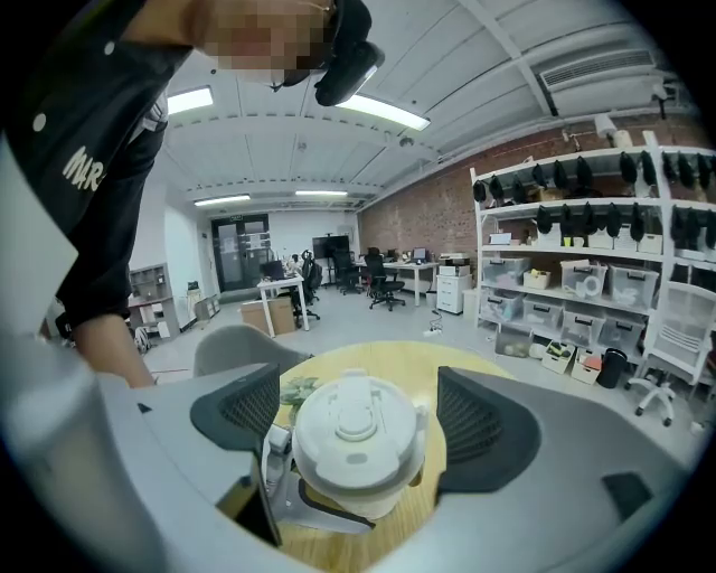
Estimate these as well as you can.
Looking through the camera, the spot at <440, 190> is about 273.4cm away.
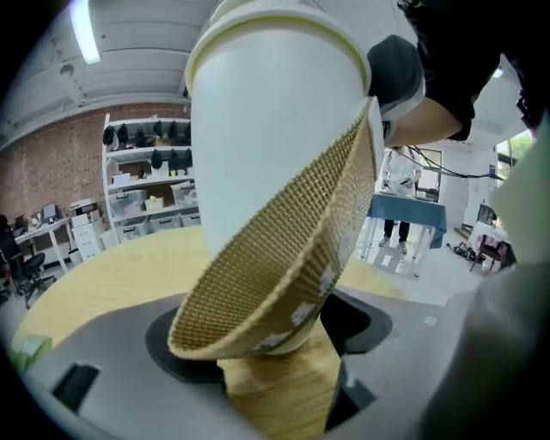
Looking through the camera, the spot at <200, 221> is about 181.5cm away.
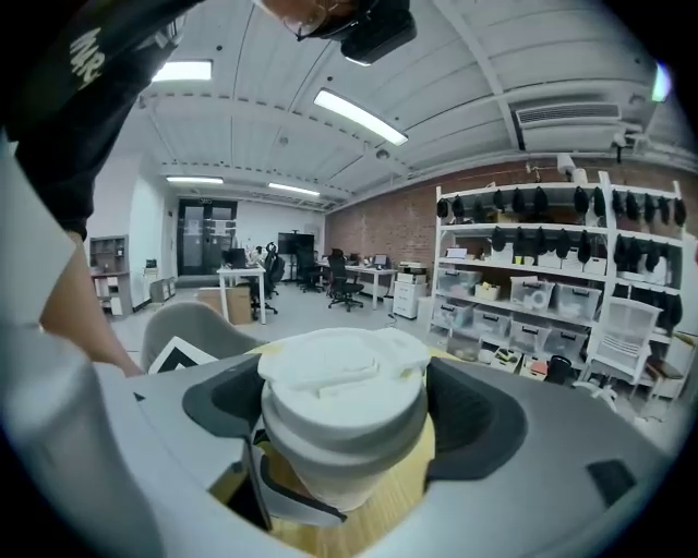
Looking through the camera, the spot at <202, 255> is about 411.0cm away.
